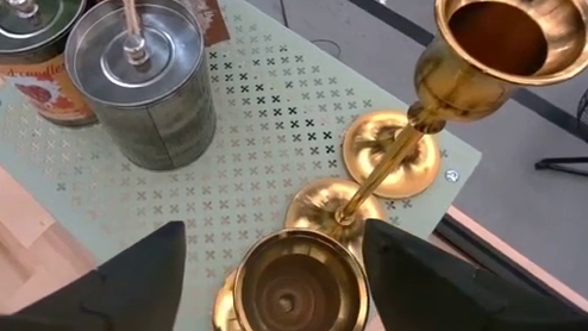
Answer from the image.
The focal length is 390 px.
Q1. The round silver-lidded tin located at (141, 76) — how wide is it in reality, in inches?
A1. approximately 2.7 inches

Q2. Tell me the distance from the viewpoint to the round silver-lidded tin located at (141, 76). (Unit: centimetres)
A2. approximately 20.7 centimetres

